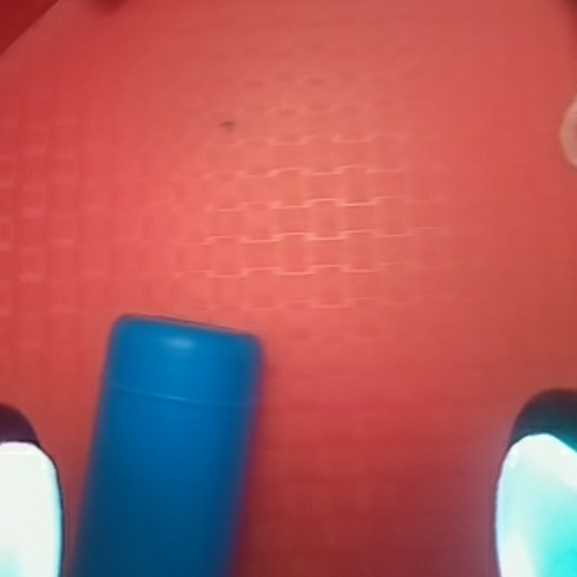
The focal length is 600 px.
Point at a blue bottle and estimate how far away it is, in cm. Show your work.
Pixel: (181, 381)
Edge pixels: (88, 482), (241, 505)
Span in the image = sqrt((241 - 88)**2 + (505 - 482)**2) = 155 px
True span ~ 3.1 cm
Distance = focal length * true span / span in the image = 600 * 3.1 / 155 = 12.0 cm
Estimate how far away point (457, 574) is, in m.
0.136
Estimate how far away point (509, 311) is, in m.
0.146
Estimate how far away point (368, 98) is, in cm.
15.5
